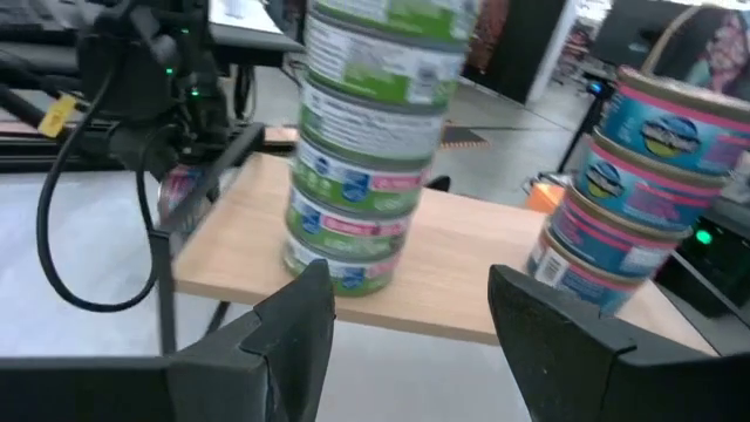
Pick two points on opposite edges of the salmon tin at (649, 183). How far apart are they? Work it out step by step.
Real size ≈ 3.9 cm
Endpoints: (635, 222), (657, 162)
Size in pixels = √((657 - 635)² + (222 - 162)²) = 64 px
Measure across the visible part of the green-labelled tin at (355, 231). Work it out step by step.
Real size ≈ 7.3 cm
Endpoints: (286, 215), (402, 243)
Size in pixels = √((402 - 286)² + (243 - 215)²) = 119 px
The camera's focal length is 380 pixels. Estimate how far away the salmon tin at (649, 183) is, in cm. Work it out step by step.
Depth = focal length · real size / size in pixels = 380 · 3.9 / 64 = 23.2 cm
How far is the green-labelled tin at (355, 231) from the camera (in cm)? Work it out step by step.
Depth = focal length · real size / size in pixels = 380 · 7.3 / 119 = 23.3 cm
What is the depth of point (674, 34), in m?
2.30
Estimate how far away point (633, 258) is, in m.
0.25
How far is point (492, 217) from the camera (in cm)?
39.7
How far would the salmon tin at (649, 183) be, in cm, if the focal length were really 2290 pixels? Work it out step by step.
Depth = focal length · real size / size in pixels = 2290 · 3.9 / 64 = 139.5 cm
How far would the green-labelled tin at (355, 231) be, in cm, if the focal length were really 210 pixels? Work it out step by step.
Depth = focal length · real size / size in pixels = 210 · 7.3 / 119 = 12.9 cm
